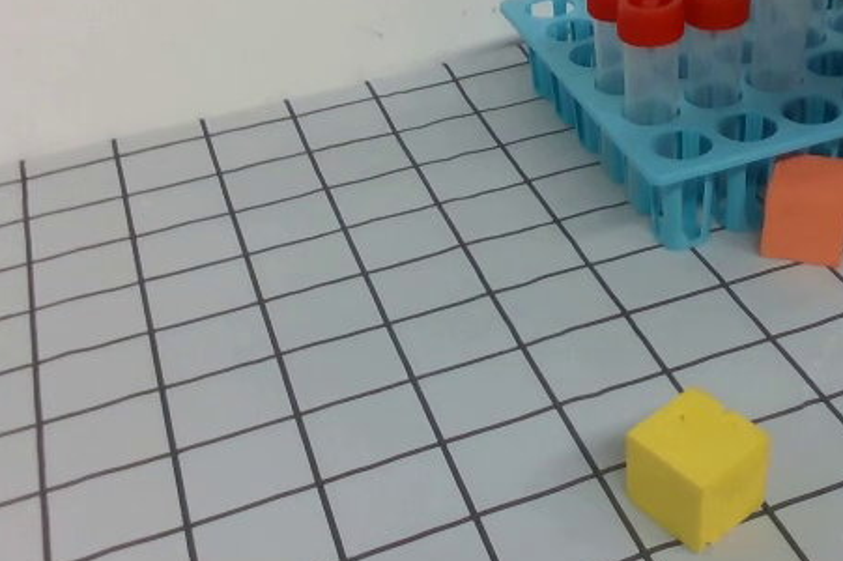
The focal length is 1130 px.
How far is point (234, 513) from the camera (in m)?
0.411
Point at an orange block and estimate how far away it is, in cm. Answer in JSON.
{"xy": [808, 195], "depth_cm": 49.6}
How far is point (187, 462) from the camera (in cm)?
43.3
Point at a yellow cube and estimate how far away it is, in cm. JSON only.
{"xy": [696, 460], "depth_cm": 37.5}
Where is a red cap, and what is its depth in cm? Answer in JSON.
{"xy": [651, 21], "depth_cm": 48.6}
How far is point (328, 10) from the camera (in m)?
0.648
